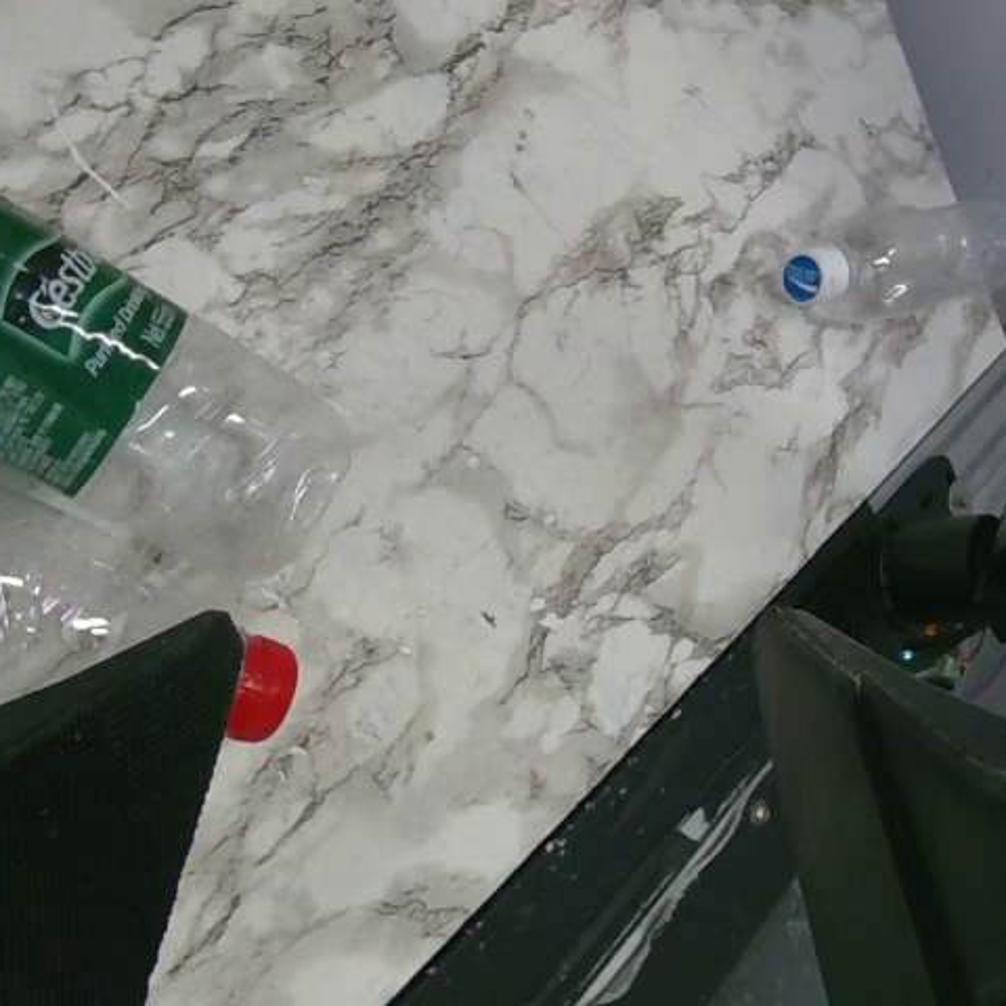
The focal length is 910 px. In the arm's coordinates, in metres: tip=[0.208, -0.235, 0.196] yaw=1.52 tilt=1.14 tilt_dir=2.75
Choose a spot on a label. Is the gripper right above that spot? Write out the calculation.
Label: at (32, 340)
Spot straight below the gripper: (168, 639)
Offset right in the image ≈ -0.055 m
Offset up in the image ≈ 0.073 m
Image right, in the arm's axes = (cos(yaw), sin(yaw)) = (cos(1.52), sin(1.52)) = (0.051, 0.999)
Image up, in the arm's axes = (-sin(yaw), cos(yaw)) = (-0.999, 0.051)
Move = offset right × image right + offset up × image up = -0.055 × (0.051, 0.999) + 0.073 × (-0.999, 0.051) = (-0.076, -0.051) m
Goal = tip + move = (0.208, -0.235) + (-0.076, -0.051) = (0.132, -0.286) m
Distance to move = √((-0.076)² + (-0.051)²) = 0.092 m
Lined up (within 0.02 m)? 0.092 ≥ 0.02, so no
